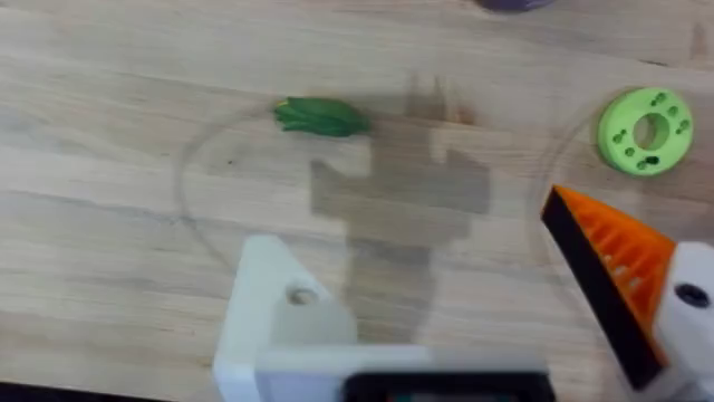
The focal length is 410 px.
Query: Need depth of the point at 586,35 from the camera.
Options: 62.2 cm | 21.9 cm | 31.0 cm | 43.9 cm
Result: 43.9 cm
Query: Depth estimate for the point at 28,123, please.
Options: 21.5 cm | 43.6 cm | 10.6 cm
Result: 43.6 cm
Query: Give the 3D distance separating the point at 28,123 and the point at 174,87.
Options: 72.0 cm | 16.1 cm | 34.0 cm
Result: 16.1 cm
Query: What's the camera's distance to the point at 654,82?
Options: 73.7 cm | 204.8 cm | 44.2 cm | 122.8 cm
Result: 44.2 cm
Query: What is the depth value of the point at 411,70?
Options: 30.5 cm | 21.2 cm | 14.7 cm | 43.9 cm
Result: 43.9 cm
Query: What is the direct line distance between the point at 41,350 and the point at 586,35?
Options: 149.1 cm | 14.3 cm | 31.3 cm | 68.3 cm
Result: 68.3 cm
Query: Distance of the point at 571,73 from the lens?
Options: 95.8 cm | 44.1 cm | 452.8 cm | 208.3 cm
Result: 44.1 cm
